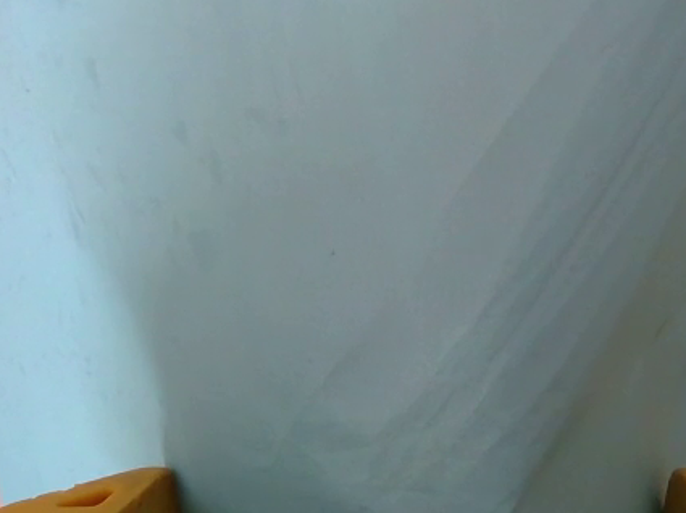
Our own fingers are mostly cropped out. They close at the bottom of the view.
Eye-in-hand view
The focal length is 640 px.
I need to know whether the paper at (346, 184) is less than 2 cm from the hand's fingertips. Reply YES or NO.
NO
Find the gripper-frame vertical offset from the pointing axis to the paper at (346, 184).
up 4.4 cm
